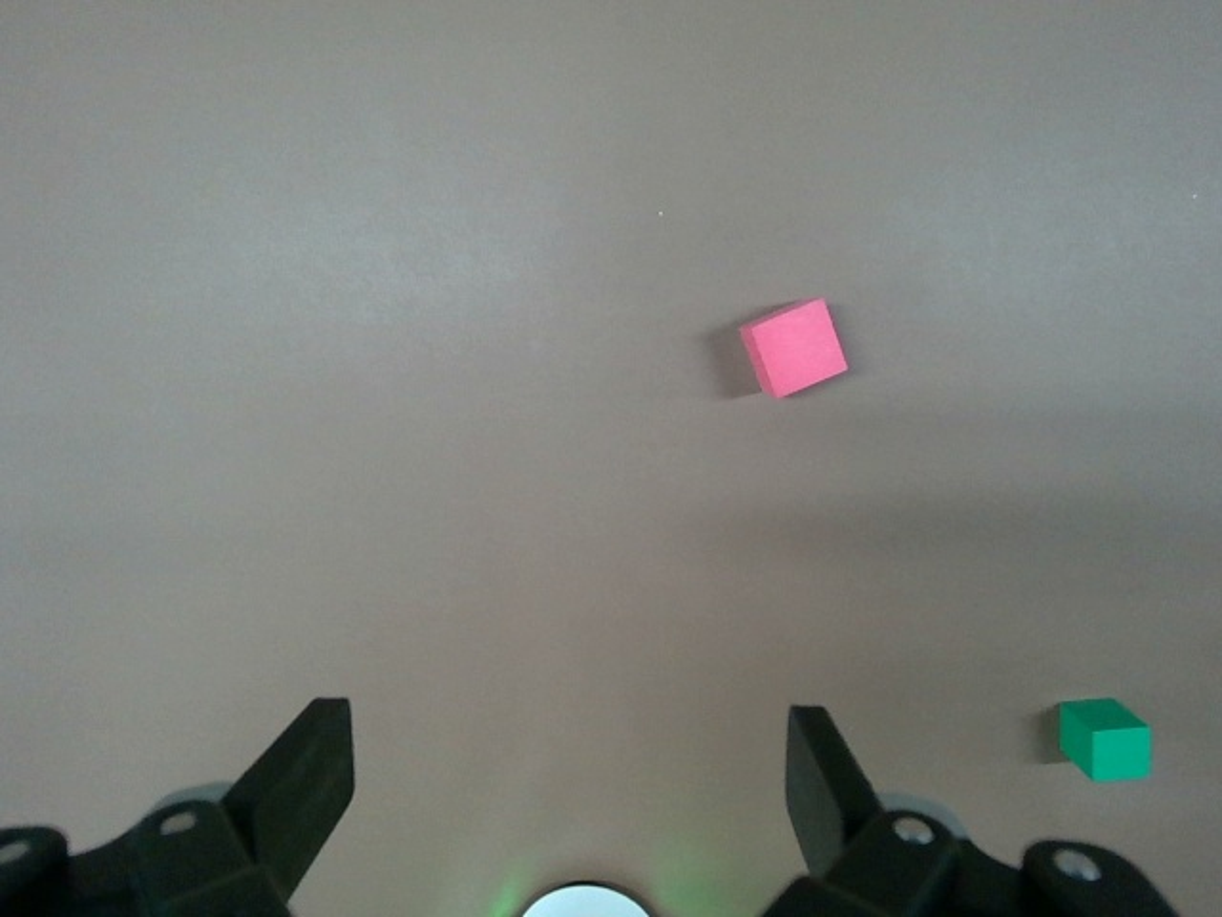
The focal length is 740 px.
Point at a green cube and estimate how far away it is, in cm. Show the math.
Position in the image: (1108, 738)
Opposite edges: (1104, 698), (1104, 782)
Apparent size = 782 − 698 = 84 px
Physical size ≈ 7.4 cm
Distance = focal length × physical size ÷ apparent size = 740 × 7.4 ÷ 84 = 65.2 cm
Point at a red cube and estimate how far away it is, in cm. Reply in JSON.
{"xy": [797, 348], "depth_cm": 56.7}
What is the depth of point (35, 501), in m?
0.666
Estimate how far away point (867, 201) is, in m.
0.601
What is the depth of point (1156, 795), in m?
0.700
